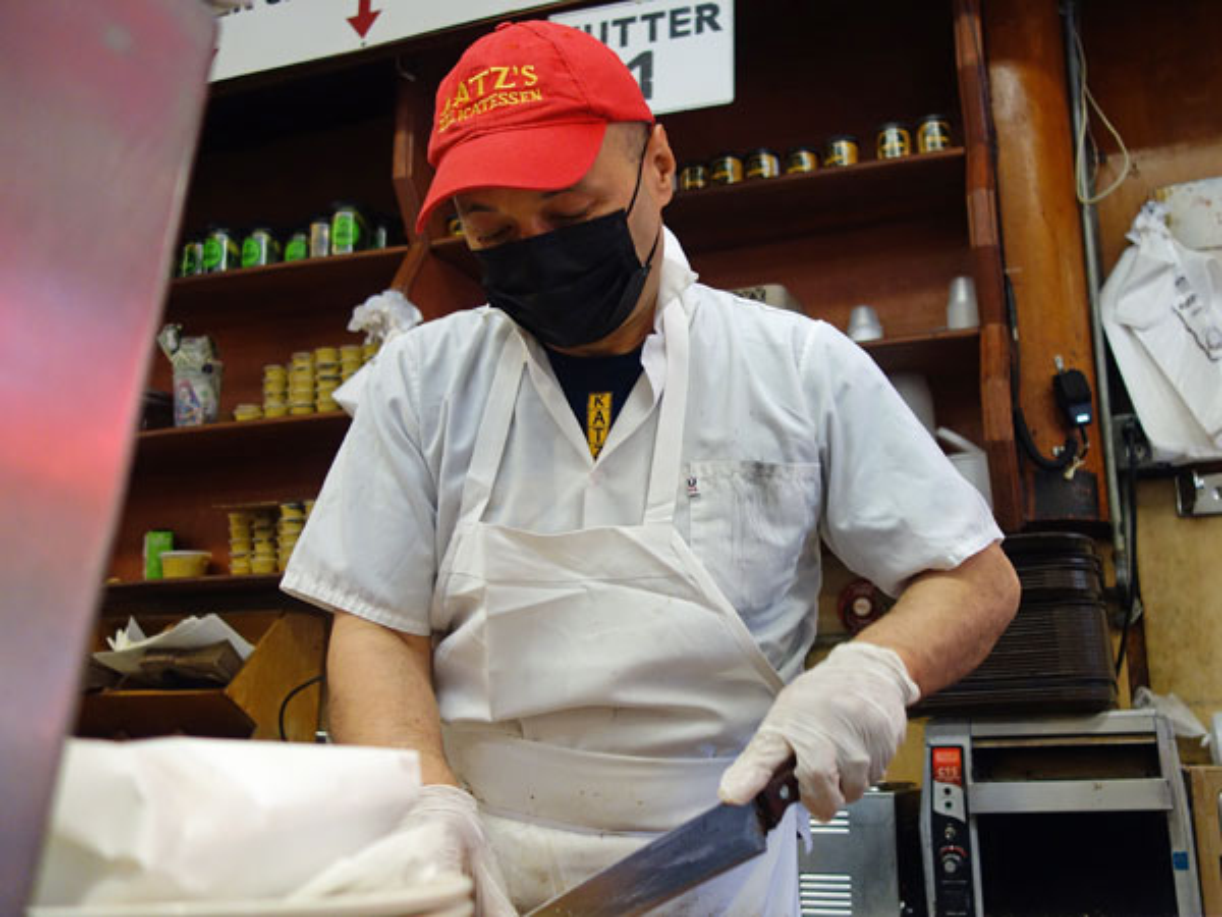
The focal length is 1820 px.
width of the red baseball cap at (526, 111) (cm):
15
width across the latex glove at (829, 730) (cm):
10
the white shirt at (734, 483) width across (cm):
57
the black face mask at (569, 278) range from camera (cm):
165
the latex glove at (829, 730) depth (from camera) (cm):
145
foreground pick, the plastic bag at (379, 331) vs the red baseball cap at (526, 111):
red baseball cap
